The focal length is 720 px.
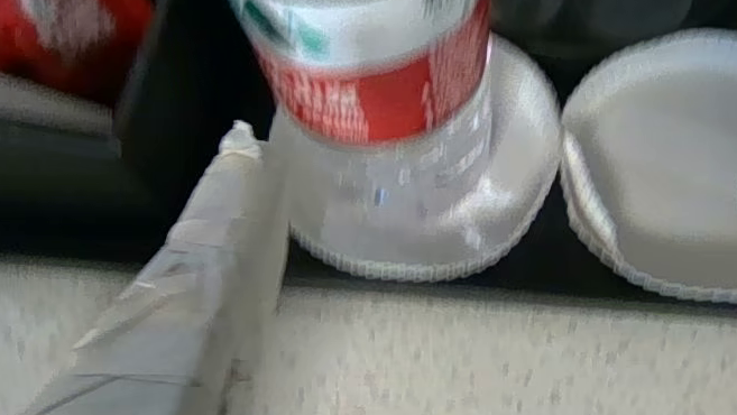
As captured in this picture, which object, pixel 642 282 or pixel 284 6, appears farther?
pixel 642 282

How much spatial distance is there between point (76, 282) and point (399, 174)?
4.69 inches

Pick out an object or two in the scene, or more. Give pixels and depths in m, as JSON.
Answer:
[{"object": "bare coaster", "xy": [702, 138], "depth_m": 0.228}, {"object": "red packet", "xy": [47, 14], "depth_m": 0.243}, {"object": "tray bottle", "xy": [366, 38], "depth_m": 0.156}]

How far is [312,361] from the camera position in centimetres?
22.9

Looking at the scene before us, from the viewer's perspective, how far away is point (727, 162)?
224mm

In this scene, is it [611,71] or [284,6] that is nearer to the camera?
[284,6]

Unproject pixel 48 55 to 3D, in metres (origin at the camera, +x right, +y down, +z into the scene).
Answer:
(-0.101, -0.048, 0.246)

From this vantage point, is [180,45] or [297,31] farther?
[180,45]

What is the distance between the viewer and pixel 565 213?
0.230 metres

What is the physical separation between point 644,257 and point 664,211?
17 millimetres

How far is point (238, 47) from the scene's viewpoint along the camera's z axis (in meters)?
0.269

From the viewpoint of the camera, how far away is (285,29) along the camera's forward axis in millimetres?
157

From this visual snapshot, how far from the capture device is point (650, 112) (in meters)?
0.234

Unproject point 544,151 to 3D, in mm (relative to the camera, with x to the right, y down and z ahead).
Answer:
(57, -18, 230)

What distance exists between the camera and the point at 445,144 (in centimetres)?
20.1

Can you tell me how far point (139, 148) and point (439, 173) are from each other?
0.285 ft

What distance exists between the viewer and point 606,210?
22.0 cm
